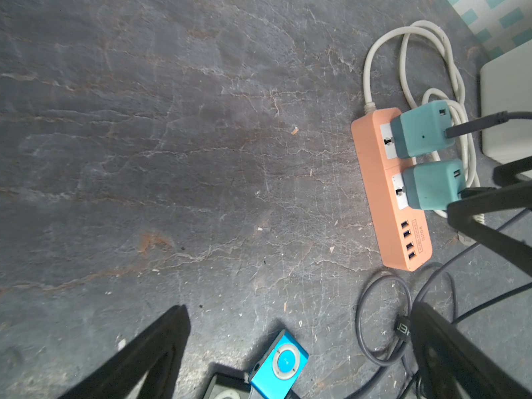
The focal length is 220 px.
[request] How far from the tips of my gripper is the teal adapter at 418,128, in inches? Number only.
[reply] 7.7
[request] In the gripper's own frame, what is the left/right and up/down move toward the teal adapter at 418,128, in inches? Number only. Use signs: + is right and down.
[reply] (4.5, -1.8)
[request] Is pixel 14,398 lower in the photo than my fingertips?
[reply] yes
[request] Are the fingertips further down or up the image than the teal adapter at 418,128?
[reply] down
